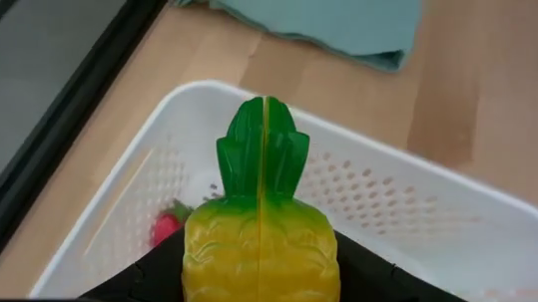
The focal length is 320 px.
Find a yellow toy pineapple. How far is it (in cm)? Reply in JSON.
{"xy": [260, 269], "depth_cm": 6.5}
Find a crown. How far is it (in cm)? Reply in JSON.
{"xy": [264, 150], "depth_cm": 7.7}
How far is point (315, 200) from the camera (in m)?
0.210
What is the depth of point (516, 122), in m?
0.257
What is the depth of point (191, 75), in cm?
27.3
